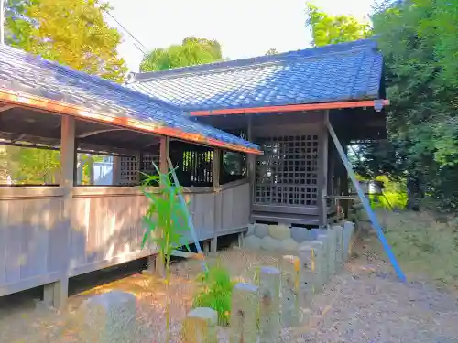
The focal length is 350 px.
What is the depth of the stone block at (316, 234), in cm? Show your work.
Edge pixels: (309, 232), (324, 232)
True size: about 33.4 cm
Size in pixels = 324 - 309 = 15 px
Depth = focal length * true size / size in pixels = 350 * 33.4 / 15 = 779.3 cm
